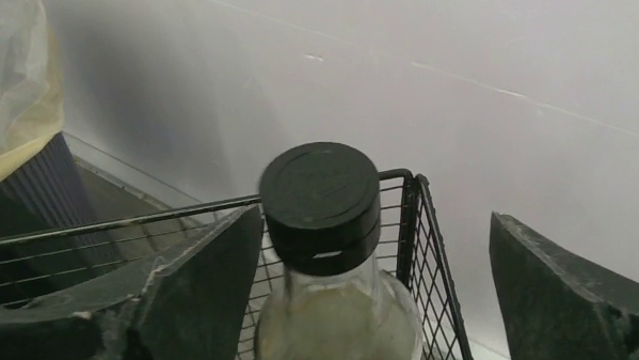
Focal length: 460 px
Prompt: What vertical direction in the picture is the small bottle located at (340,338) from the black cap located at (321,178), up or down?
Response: down

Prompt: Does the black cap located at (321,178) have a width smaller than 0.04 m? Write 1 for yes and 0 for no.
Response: 1

